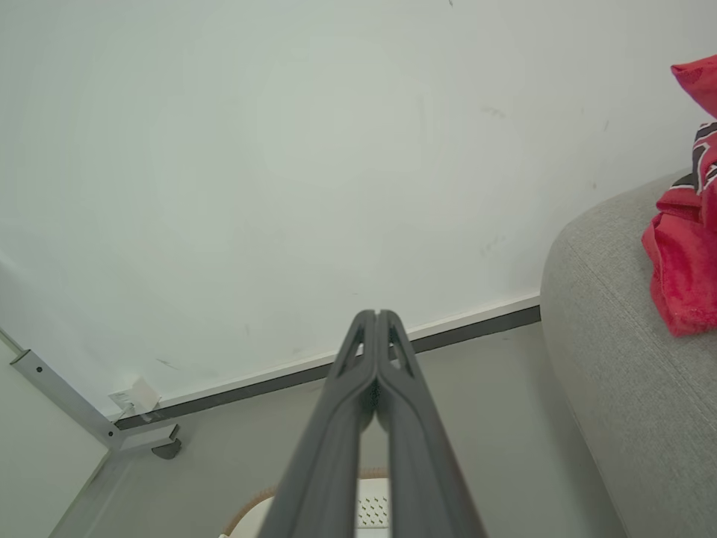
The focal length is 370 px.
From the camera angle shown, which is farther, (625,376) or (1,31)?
(1,31)

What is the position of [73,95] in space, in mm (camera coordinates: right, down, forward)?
(-482, -294, 645)

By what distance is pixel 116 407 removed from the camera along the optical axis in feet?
3.35

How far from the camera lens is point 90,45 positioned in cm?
60.3

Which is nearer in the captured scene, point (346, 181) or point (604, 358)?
point (604, 358)

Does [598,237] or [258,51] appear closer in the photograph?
[598,237]

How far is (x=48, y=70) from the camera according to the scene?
629 mm

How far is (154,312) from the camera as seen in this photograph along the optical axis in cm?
85.6

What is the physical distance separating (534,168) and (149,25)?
644 mm

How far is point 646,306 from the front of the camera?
0.26m

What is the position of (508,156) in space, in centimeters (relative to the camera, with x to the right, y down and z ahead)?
(25.0, -18.7, 60.4)

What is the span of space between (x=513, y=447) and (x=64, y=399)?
3.116 feet

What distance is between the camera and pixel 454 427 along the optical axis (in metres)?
0.63

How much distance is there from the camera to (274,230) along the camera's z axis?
2.370 ft

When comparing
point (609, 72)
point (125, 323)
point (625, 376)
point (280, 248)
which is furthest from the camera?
point (125, 323)

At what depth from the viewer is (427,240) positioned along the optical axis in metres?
0.69

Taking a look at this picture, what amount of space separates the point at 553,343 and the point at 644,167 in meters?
0.38

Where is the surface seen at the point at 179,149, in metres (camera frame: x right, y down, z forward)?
(-0.314, -0.209, 0.669)

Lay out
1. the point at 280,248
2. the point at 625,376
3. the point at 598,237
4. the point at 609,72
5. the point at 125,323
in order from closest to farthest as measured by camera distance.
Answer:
the point at 625,376 → the point at 598,237 → the point at 609,72 → the point at 280,248 → the point at 125,323

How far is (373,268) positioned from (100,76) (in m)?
0.56

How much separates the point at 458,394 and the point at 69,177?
0.85 meters

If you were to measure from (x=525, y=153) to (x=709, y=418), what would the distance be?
50.2 centimetres

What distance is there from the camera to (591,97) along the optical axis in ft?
1.79
